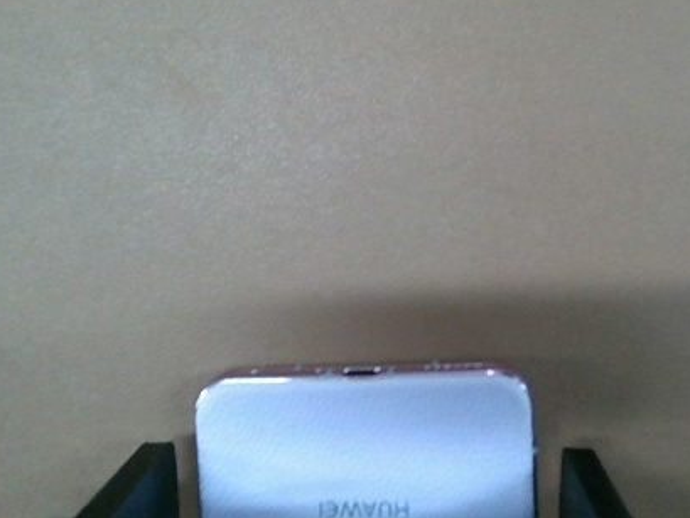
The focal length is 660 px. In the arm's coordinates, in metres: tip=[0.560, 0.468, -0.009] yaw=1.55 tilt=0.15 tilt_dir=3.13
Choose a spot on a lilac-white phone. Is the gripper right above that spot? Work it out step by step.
Lilac-white phone: at (361, 501)
Spot straight below the gripper: (374, 463)
Offset right in the picture ≈ -0.002 m
Offset up in the picture ≈ -0.001 m
Picture right, in the arm's axes = (cos(yaw), sin(yaw)) = (cos(1.55), sin(1.55)) = (0.021, 1.000)
Picture up, in the arm's axes = (-sin(yaw), cos(yaw)) = (-1.000, 0.021)
Move = offset right · picture right + offset up · picture up = -0.002 · (0.021, 1.000) + (-0.001) · (-1.000, 0.021) = (0.001, -0.002) m
New position = tip + move = (0.560, 0.468) + (0.001, -0.002) = (0.561, 0.466) m
Length of the move = √(0.001² + (-0.002)²) = 0.002 m
Lined up (within 0.02 m)? 0.002 < 0.02, so yes
